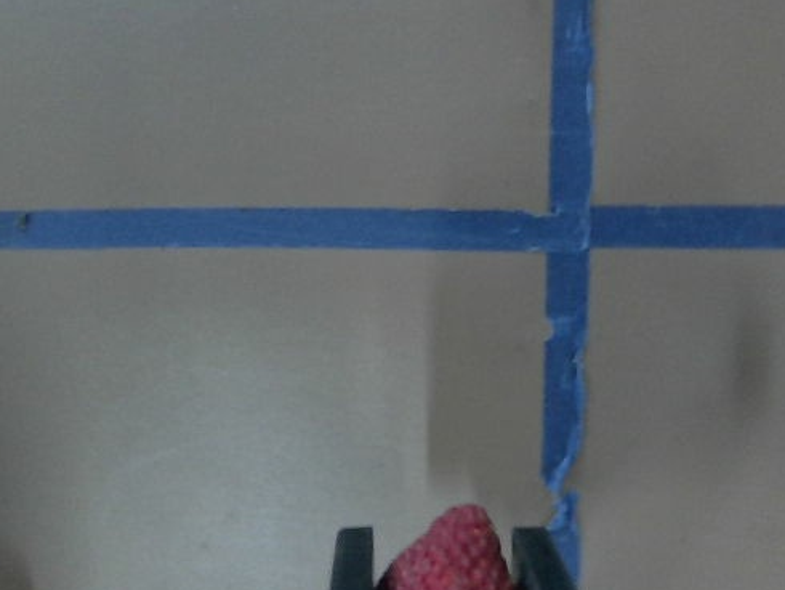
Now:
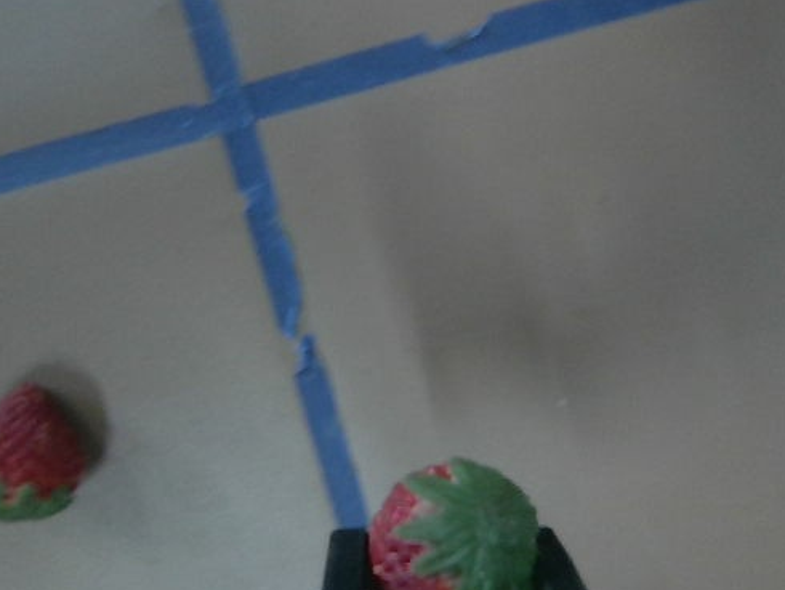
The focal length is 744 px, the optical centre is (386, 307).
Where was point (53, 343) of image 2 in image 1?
[290, 418]
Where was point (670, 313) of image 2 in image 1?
out of view
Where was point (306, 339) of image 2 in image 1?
[569, 497]
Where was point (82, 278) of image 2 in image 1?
[344, 359]
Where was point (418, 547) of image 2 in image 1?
out of view
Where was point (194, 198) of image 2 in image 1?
[496, 310]
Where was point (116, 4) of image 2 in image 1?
[477, 82]
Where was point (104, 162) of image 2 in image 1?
[409, 245]
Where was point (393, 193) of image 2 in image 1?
[722, 369]
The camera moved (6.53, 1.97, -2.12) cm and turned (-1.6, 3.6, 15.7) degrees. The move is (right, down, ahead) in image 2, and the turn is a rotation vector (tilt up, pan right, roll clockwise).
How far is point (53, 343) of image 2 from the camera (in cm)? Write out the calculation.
In image 1: (290, 418)
Lens distortion: small
Without the rotation = (290, 418) rotated by (1.6, -3.6, -15.7) degrees = (274, 426)
Parallax in x = 274 - 53 = 221 px
Pixels from centre = 274 - 386 = -112 px
Depth = (focal length * move right - pixels from centre * move ahead) / parallax = (744 * 6.53 - (-112) * (-2.12)) / 221 = (4858.32 - 237.44) / 221 = 4620.88 / 221 = 20.9 cm
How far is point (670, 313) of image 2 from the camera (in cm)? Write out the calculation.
In image 1: out of view, so can't triangulate
Estimated depth ~ 19.8 cm
